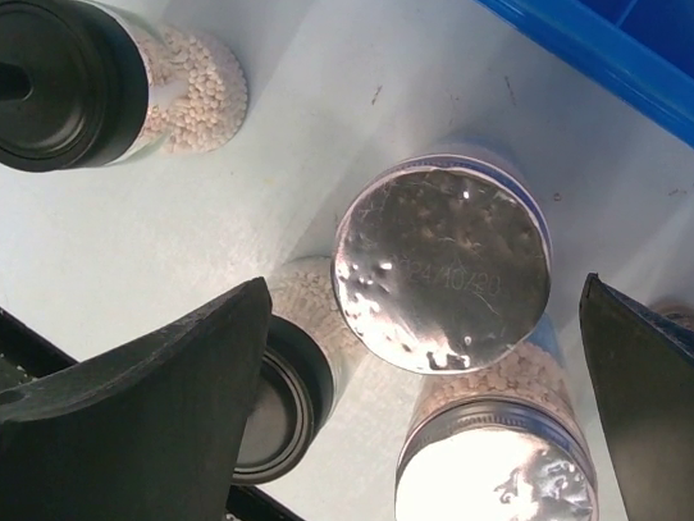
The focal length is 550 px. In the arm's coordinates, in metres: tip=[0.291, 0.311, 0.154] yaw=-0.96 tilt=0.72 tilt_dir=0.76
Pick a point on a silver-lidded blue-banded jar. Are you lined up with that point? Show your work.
Silver-lidded blue-banded jar: at (441, 268)
Spot straight below the gripper: (422, 290)
Gap right in the picture ≈ 0.006 m
Gap up in the picture ≈ 0.008 m
Picture right, in the arm's axes = (cos(yaw), sin(yaw)) = (cos(-0.96), sin(-0.96)) = (0.574, -0.819)
Picture up, in the arm's axes = (-sin(yaw), cos(yaw)) = (0.819, 0.574)
Move = gap right × picture right + gap up × picture up = 0.006 × (0.574, -0.819) + 0.008 × (0.819, 0.574) = (0.010, 0.000) m
Target = tip + move = (0.291, 0.311) + (0.010, 0.000) = (0.301, 0.311) m
Length of the move = √(0.010² + 0.000²) = 0.010 m
Lined up (within 0.02 m)? 0.010 < 0.02, so yes
